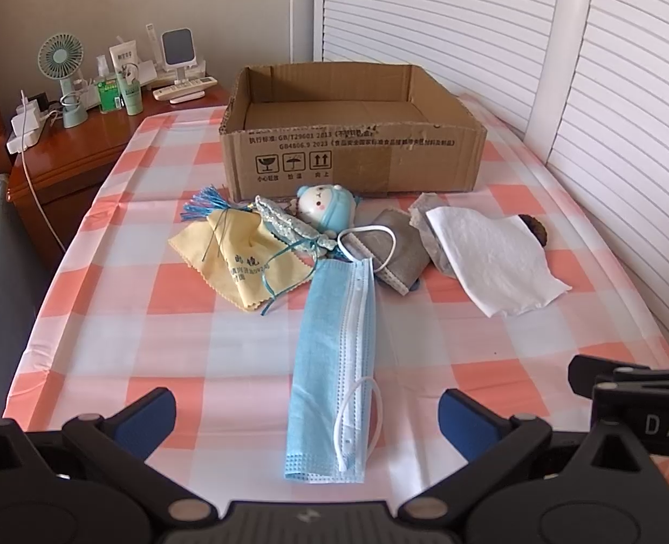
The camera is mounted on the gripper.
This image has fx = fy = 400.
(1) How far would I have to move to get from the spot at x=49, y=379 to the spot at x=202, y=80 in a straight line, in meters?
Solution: about 0.735 meters
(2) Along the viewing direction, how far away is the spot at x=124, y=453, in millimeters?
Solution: about 70 millimeters
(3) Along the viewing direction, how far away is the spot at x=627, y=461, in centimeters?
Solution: about 6.6 centimeters
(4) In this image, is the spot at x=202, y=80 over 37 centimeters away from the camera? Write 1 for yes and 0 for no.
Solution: 1
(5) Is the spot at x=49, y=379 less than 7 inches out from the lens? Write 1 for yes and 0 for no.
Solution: 0
